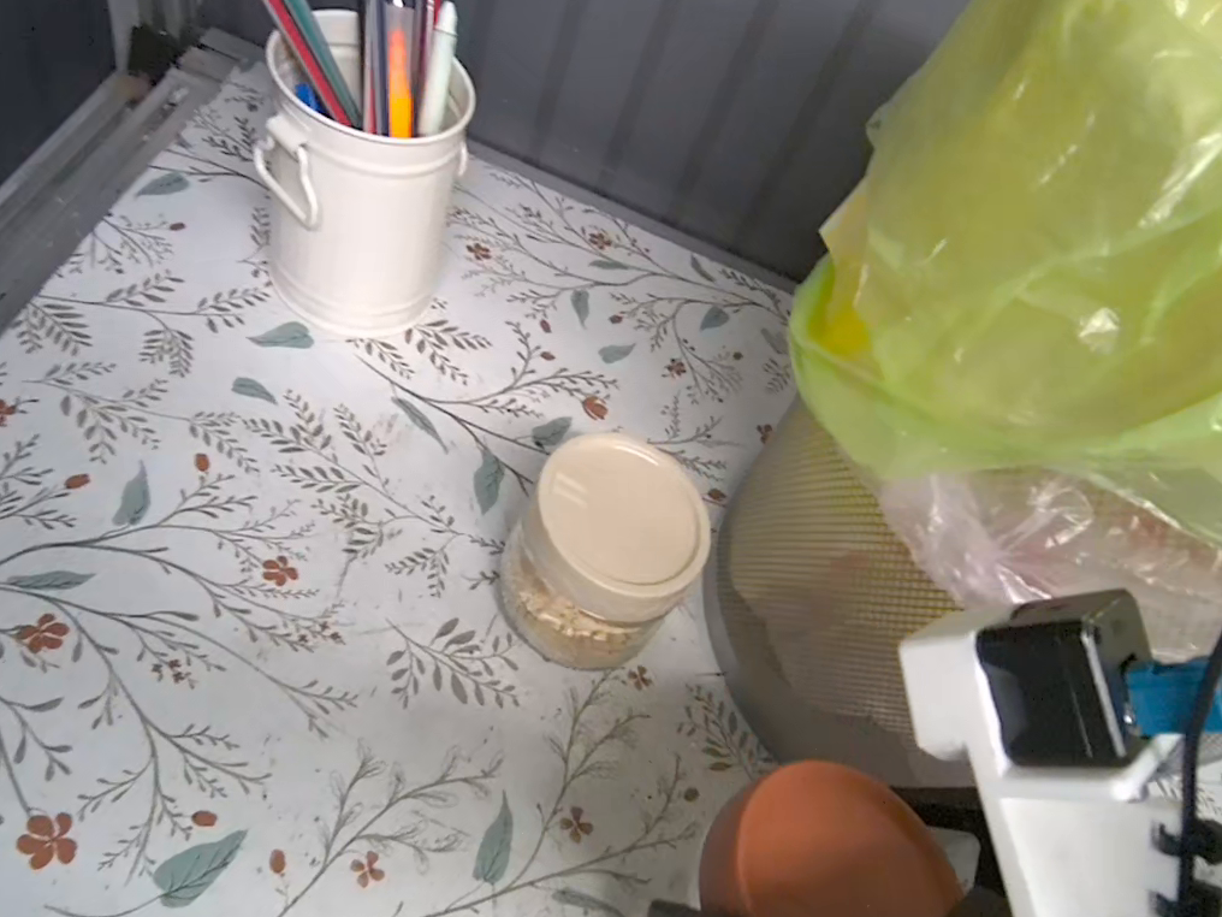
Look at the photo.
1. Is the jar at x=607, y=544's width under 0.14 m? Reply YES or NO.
YES.
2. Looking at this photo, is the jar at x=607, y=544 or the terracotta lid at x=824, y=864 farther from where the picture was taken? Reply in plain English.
The farther one is the jar.
